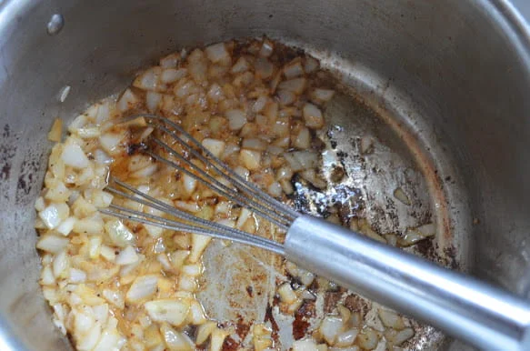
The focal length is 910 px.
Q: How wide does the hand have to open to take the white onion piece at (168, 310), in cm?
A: 1.1 cm
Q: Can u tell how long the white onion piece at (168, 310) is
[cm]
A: 2.0 cm
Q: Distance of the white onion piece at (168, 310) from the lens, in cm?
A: 43.5 cm
